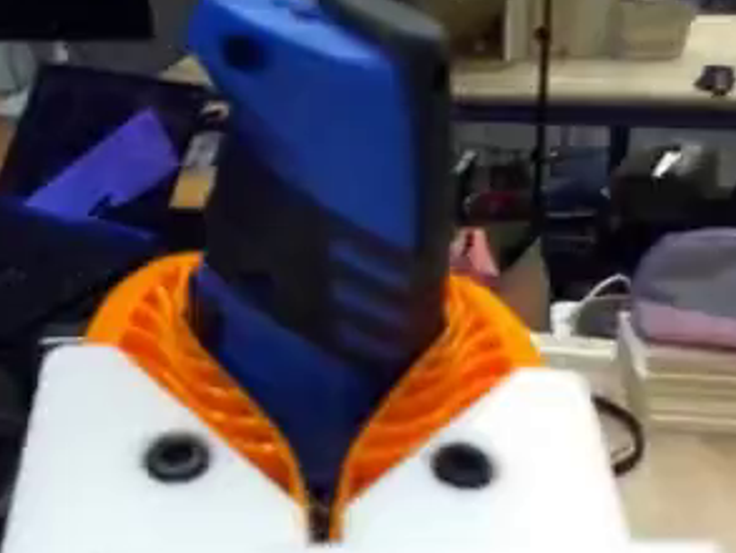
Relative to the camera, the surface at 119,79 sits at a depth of 44.8 in.
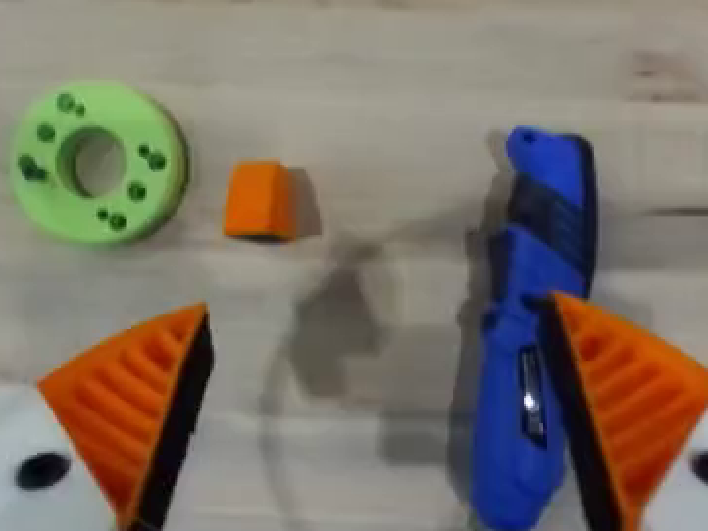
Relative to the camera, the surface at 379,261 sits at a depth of 15.3 in.
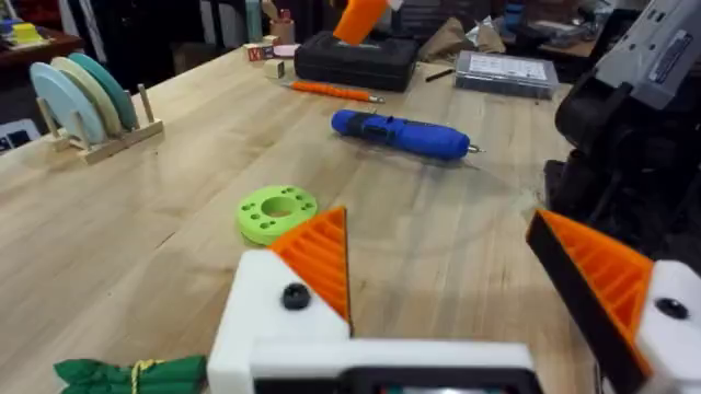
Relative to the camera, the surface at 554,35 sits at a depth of 58.0 in.
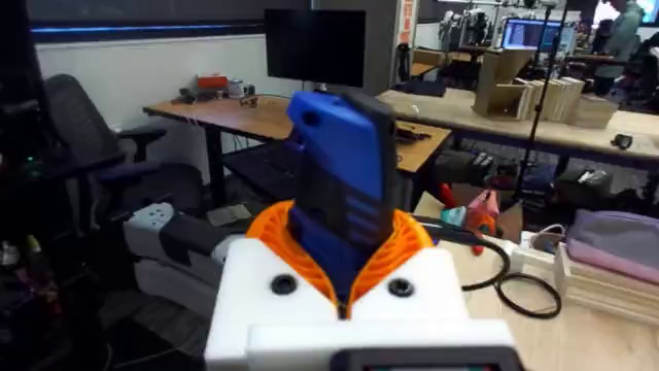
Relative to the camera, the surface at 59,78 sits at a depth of 55.6 in.
